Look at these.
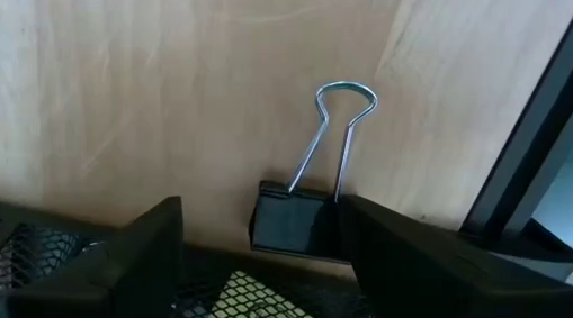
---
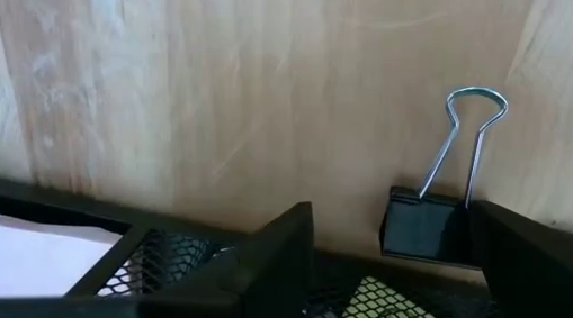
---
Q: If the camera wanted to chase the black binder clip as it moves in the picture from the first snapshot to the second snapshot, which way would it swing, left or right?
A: right
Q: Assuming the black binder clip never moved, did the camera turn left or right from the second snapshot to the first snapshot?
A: right
